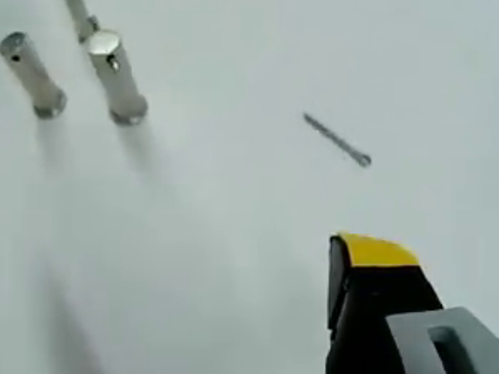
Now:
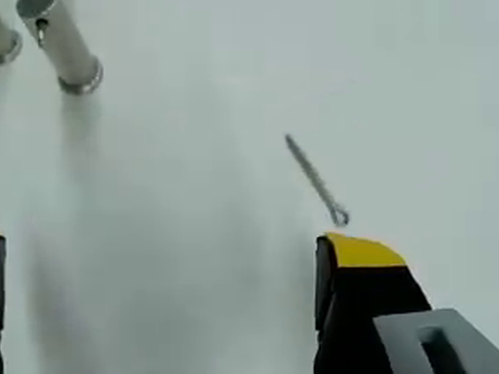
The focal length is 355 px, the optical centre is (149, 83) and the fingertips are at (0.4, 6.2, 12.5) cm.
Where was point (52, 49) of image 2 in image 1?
[114, 84]
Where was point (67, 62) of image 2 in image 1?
[124, 96]
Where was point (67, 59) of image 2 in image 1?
[122, 96]
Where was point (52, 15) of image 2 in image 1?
[117, 53]
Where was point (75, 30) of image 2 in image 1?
[128, 69]
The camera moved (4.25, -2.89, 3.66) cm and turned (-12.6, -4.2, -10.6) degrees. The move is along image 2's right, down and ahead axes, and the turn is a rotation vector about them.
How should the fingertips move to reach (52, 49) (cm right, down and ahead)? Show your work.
In image 1: (114, 84)
Lens distortion: small
Corrected for the turn = (114, 84) rotated by (12.6, 4.2, 10.6) degrees = (147, 1)
Parallax in x = 147 - 52 = 95 px
Pixels from centre = 147 - 149 = -2 px
Depth = (focal length * move right - pixels from centre * move ahead) / parallax = (355 * 4.25 - (-2) * 3.66) / 95 = (1508.75 - (-7.32)) / 95 = 1516.07 / 95 = 16.0 cm
Right of the camera = (x - centre x) * depth / focal length = (52 - 149) * 16.0 / 355 = -4.4 cm
Down from the camera = (y - centre y) * depth / focal length = (49 - 83) * 16.0 / 355 = -1.5 cm
From the fingertips = (right, down, depth) - fingertips = (-4.4, -1.5, 16.0) - (0.4, 6.2, 12.5) = (-4.8, -7.7, 3.5) cm
Between the fingers? no
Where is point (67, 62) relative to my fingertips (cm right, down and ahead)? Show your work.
In image 1: (124, 96)
Lens distortion: small
Corrected for the turn = (124, 96) rotated by (12.6, 4.2, 10.6) degrees = (155, 15)
Parallax in x = 155 - 67 = 88 px
Pixels from centre = 155 - 149 = 6 px
Depth = (focal length * move right - pixels from centre * move ahead) / parallax = (355 * 4.25 - 6 * 3.66) / 88 = (1508.75 - 21.96) / 88 = 1486.79 / 88 = 16.9 cm
Right of the camera = (x - centre x) * depth / focal length = (67 - 149) * 16.9 / 355 = -3.9 cm
Down from the camera = (y - centre y) * depth / focal length = (62 - 83) * 16.9 / 355 = -1.0 cm
From the fingertips = (right, down, depth) - fingertips = (-3.9, -1.0, 16.9) - (0.4, 6.2, 12.5) = (-4.3, -7.2, 4.4) cm
Between the fingers? no
